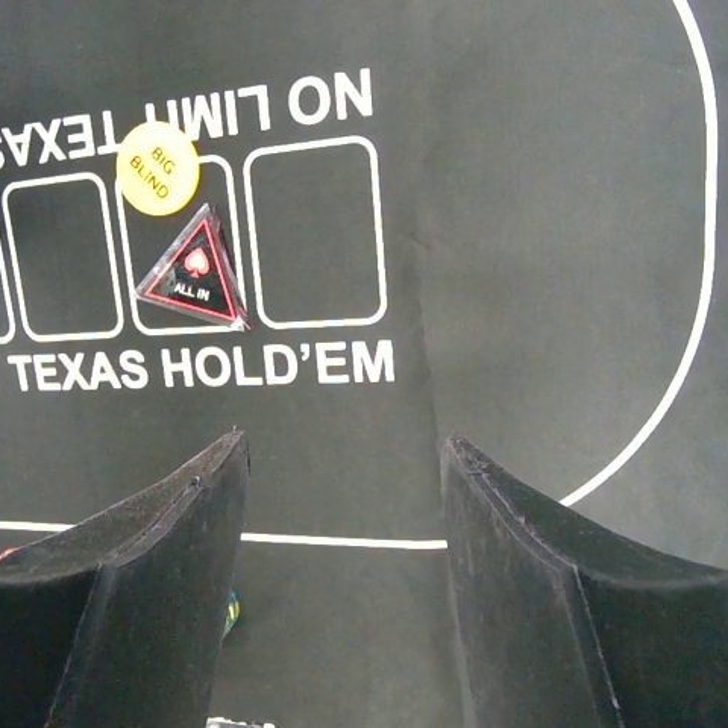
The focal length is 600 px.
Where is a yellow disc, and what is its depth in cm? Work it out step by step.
Location: (156, 163)
Opposite edges: (158, 122), (158, 216)
Size in pixels = 216 - 122 = 94 px
True size ≈ 5.0 cm
Distance = focal length * true size / size in pixels = 600 * 5.0 / 94 = 31.9 cm
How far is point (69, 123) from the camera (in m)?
0.33
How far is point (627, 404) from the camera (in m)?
0.29
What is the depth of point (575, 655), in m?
0.06
